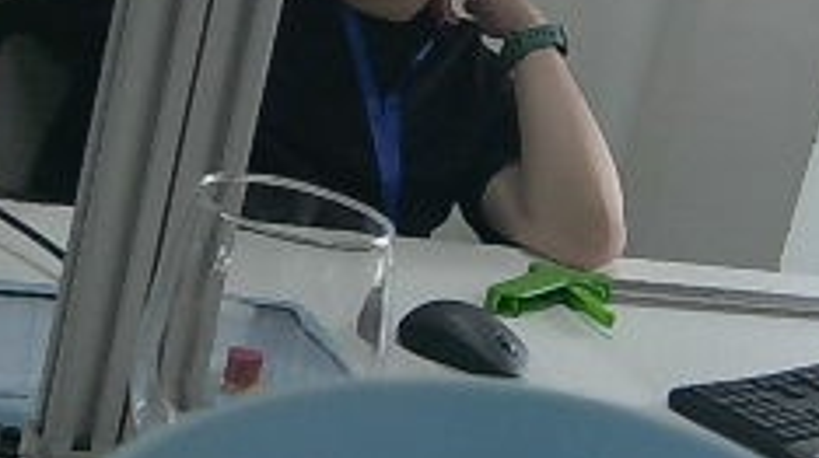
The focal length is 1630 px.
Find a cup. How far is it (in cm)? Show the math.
Pixel: (271, 302)
Opposite edges: (152, 297), (386, 306)
Size in the image = sqrt((386 - 152)^2 + (306 - 297)^2) = 234 px
Actual size: about 7.0 cm
Depth = focal length * actual size / size in the image = 1630 * 7.0 / 234 = 48.8 cm
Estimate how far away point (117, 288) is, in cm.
66.6
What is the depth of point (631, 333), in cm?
141.1
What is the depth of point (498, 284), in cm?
141.2
